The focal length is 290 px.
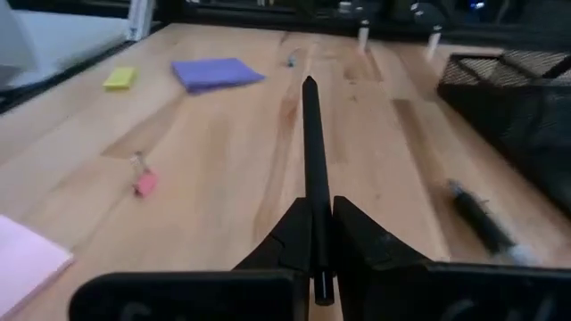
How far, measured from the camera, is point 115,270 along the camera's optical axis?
0.13 meters

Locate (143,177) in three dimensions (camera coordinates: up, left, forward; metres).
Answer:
(-0.010, 0.091, 0.175)

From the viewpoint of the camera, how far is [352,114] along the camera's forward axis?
252mm

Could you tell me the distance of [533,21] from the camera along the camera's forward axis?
0.49m

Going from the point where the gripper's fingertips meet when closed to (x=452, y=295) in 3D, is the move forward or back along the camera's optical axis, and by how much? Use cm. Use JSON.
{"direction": "back", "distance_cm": 7.4}

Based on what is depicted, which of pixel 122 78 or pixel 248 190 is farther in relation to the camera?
pixel 122 78

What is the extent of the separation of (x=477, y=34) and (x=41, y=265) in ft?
1.87

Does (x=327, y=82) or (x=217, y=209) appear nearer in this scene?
(x=217, y=209)

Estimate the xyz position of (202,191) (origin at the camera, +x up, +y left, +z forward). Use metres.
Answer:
(-0.018, 0.053, 0.169)

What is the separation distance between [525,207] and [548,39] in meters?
0.44

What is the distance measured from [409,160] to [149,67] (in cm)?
28.0

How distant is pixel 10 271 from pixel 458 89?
1.089ft

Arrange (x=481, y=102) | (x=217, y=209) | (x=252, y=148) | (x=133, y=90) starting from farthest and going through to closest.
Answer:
(x=133, y=90), (x=481, y=102), (x=252, y=148), (x=217, y=209)

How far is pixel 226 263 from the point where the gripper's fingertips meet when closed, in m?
0.06

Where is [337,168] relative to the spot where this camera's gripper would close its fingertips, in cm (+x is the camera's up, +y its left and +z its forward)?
(1.4, -2.0, 8.4)

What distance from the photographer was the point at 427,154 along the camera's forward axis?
0.21 metres

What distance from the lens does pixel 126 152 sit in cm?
19.3

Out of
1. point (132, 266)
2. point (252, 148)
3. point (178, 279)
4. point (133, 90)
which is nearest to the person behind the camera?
point (178, 279)

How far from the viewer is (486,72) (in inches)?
11.28

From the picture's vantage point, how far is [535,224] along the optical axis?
16.2cm

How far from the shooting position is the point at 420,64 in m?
0.36

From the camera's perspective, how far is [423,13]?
0.43 metres

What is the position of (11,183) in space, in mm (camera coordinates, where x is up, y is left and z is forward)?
(-13, 162, 165)

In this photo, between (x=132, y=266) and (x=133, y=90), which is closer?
(x=132, y=266)

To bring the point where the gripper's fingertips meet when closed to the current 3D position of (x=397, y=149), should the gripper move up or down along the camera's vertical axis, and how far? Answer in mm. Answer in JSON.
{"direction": "up", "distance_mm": 27}

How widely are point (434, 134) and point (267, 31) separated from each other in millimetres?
319

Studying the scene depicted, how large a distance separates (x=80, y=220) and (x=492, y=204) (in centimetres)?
23.1
